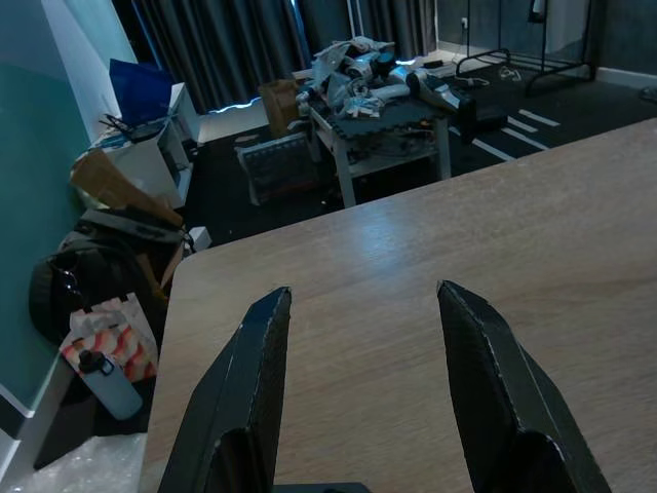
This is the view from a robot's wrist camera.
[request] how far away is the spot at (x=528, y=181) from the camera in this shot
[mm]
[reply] approx. 407 millimeters
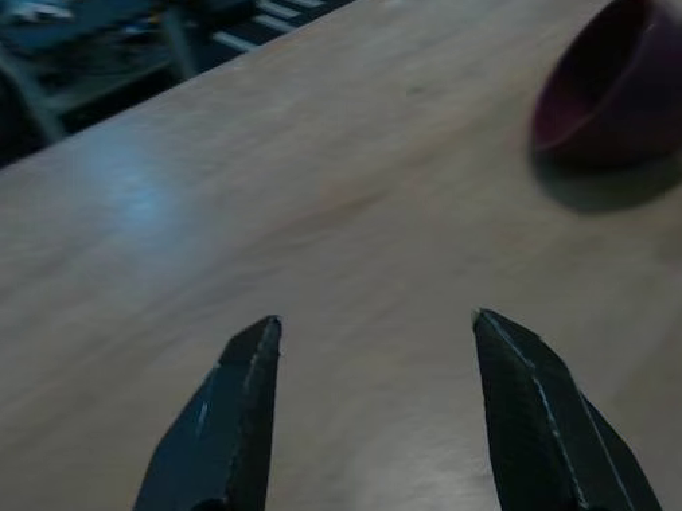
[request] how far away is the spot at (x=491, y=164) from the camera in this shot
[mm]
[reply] approx. 288 millimeters
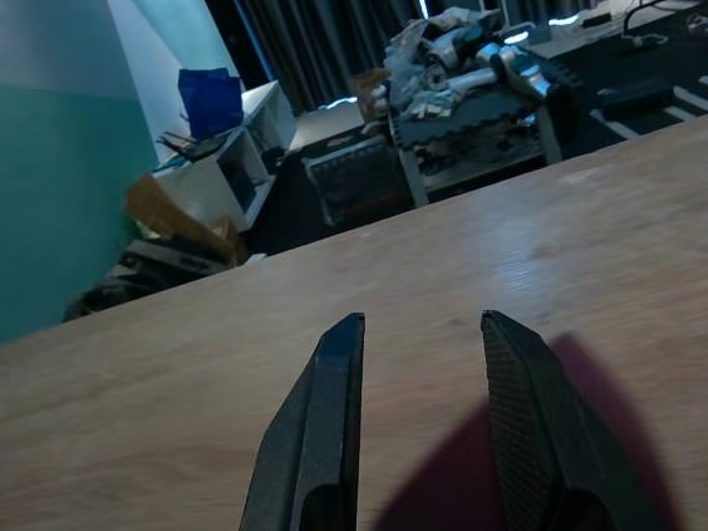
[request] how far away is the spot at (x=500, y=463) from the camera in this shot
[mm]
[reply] approx. 88 millimeters
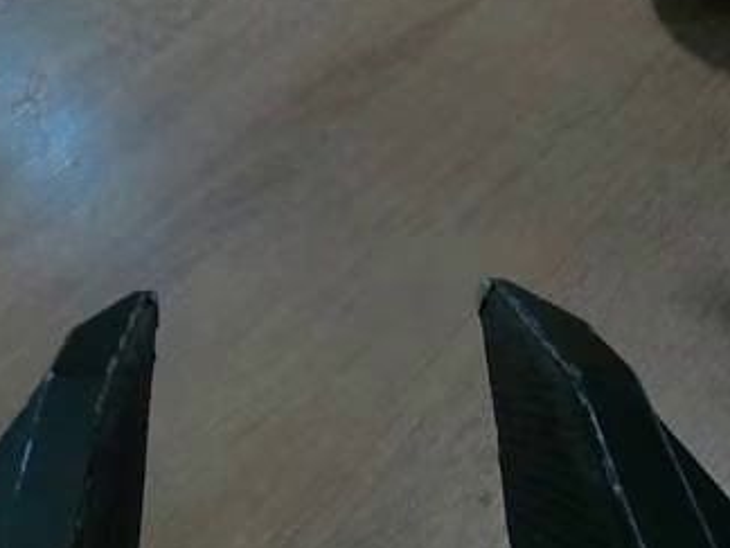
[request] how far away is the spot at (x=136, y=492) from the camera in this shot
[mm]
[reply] approx. 92 millimeters
